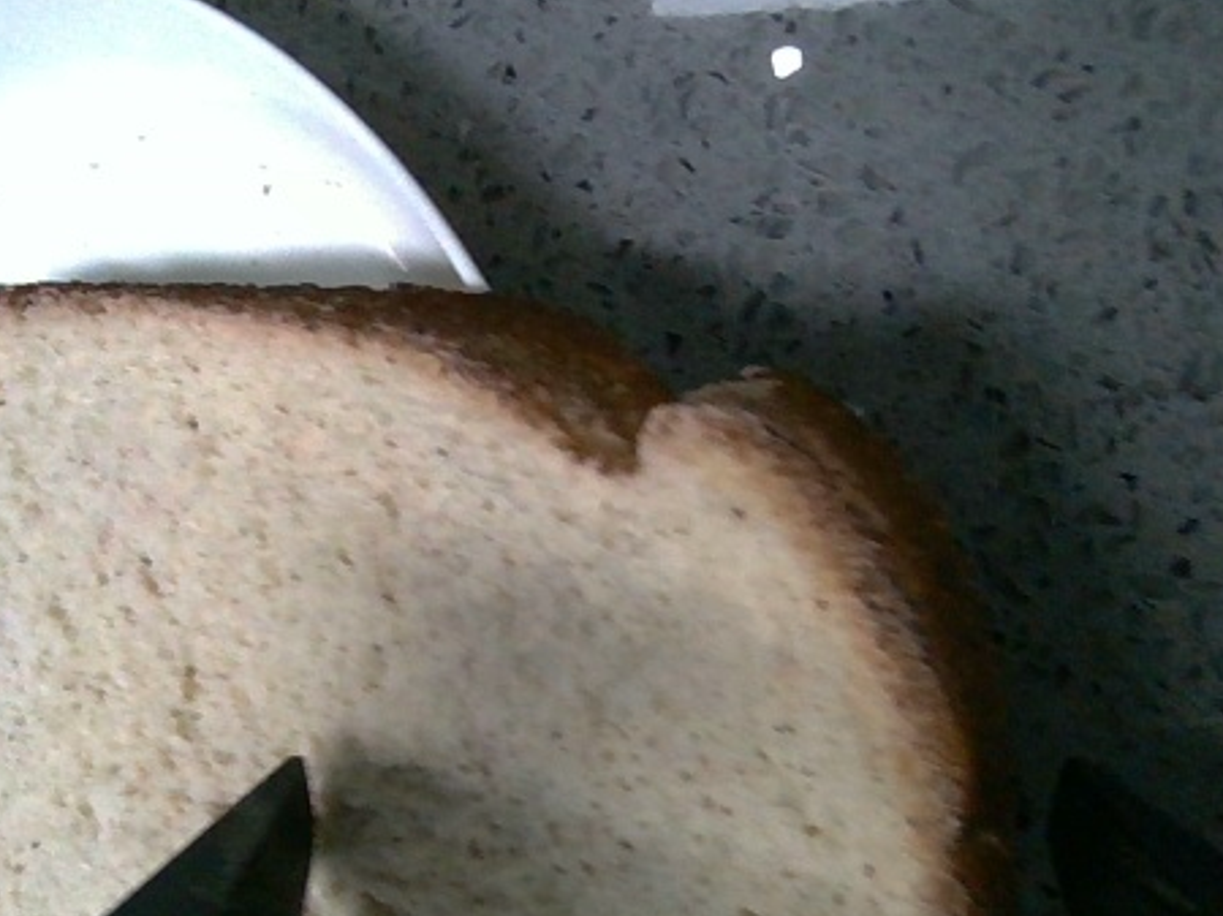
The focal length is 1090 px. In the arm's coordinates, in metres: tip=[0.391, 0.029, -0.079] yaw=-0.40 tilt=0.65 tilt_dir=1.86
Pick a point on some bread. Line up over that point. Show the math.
Bread: pixel (615, 661)
Where the gripper would land: (657, 788)
Offset right in the image ≈ 0.003 m
Offset up in the image ≈ 0.014 m
Image right, in the arm's axes = (cos(yaw), sin(yaw)) = (cos(-0.40), sin(-0.40)) = (0.921, -0.389)
Image up, in the arm's axes = (-sin(yaw), cos(yaw)) = (0.389, 0.921)
Move = offset right × image right + offset up × image up = 0.003 × (0.921, -0.389) + 0.014 × (0.389, 0.921) = (0.008, 0.012) m
Target = tip + move = (0.391, 0.029) + (0.008, 0.012) = (0.399, 0.041) m
Distance to move = √(0.008² + 0.012²) = 0.014 m
Already lined up (within 0.02 m)? 0.014 < 0.02, so yes
